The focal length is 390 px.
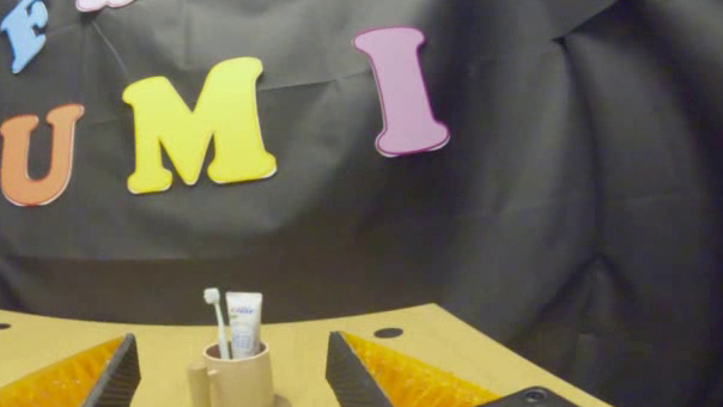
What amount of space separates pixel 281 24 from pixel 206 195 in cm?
51.4

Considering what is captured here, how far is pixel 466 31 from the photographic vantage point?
2.657 feet

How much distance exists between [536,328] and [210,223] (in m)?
0.768

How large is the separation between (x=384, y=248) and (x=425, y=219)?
10.5cm

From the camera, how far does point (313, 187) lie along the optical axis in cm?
77.0

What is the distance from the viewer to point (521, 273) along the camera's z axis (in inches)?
29.93

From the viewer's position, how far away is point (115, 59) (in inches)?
32.24

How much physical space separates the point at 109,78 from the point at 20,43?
53.5 cm

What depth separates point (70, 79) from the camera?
0.809 metres

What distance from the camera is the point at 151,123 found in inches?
31.16

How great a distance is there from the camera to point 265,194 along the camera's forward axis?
0.772 metres

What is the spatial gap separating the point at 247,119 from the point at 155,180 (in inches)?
10.48

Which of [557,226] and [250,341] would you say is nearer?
[250,341]

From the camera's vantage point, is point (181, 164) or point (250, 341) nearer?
point (250, 341)

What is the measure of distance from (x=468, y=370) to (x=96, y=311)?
31.60 inches

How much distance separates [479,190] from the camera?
2.576 ft

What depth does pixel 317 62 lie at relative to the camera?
0.813m

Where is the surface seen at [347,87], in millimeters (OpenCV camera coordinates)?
(-20, -276, 789)

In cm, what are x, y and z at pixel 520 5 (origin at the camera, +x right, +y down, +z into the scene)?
(46.4, -54.1, 81.8)

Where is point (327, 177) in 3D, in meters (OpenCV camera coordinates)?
(-0.068, -0.058, 0.771)
